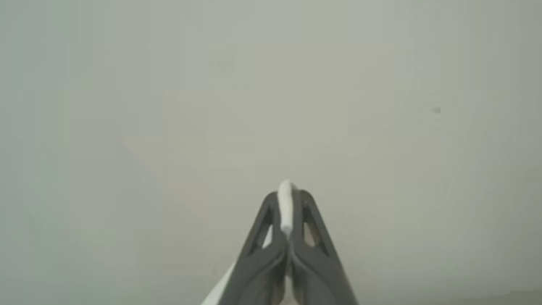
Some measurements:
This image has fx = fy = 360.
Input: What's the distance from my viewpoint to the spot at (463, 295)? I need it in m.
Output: Around 0.558 m.
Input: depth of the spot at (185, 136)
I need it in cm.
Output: About 55.5 cm.
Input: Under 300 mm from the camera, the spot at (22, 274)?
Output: No.
